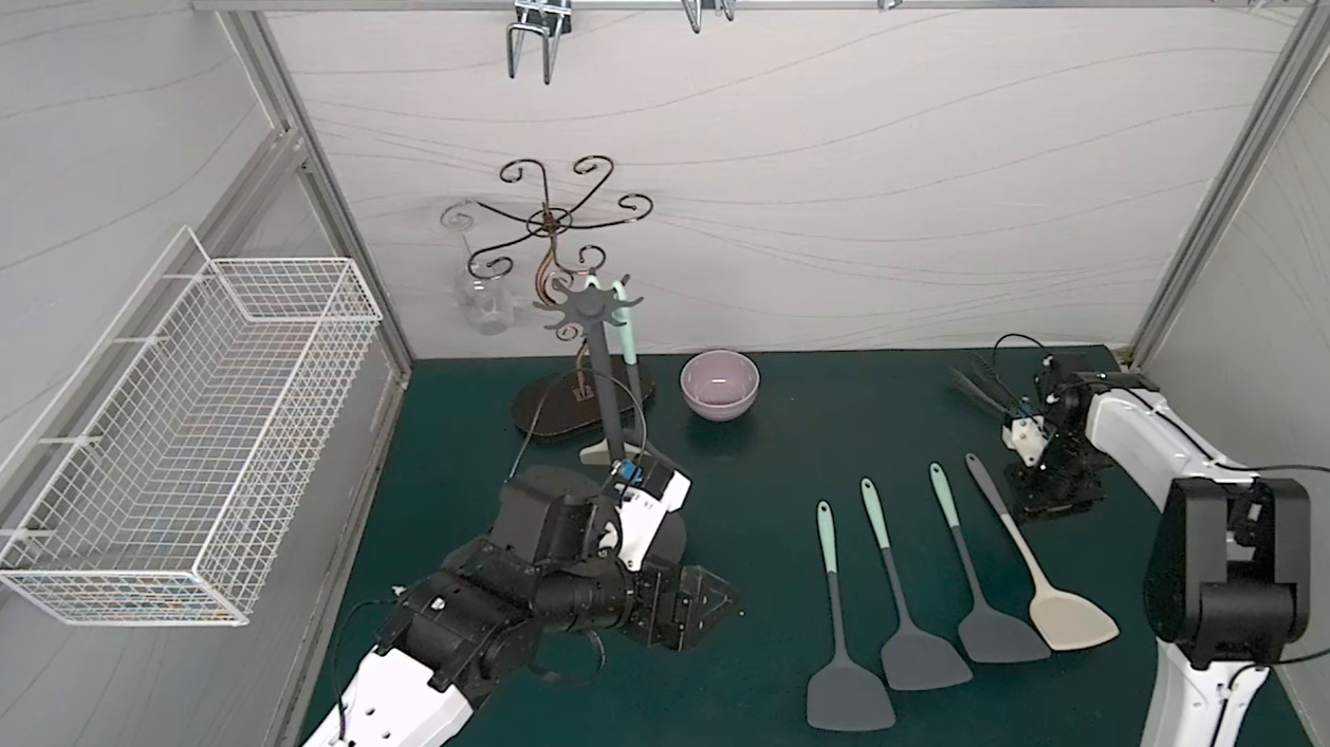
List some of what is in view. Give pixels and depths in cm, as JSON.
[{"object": "grey utensil rack stand", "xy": [596, 310], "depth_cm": 71.9}, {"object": "mint grey pointed spatula", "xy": [622, 316], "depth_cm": 75.7}, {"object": "grey cream handled spoon", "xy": [1048, 608], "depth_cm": 95.7}, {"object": "lilac bowl", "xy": [718, 384], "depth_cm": 114.9}, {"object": "clear wine glass", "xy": [483, 297], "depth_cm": 101.3}, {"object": "white wire basket", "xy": [154, 479], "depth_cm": 69.2}]
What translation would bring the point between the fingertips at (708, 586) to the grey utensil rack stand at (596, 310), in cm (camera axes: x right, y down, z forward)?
-10.4, -25.6, 0.8
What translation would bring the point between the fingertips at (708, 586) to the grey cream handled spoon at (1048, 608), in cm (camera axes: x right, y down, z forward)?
40.8, 7.6, 24.6
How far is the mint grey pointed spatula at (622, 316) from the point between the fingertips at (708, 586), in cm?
27.4
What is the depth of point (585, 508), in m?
0.559
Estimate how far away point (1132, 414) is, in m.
0.697
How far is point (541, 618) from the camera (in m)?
0.537
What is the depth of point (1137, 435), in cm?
67.7
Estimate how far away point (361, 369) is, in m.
0.774
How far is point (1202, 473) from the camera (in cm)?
59.9
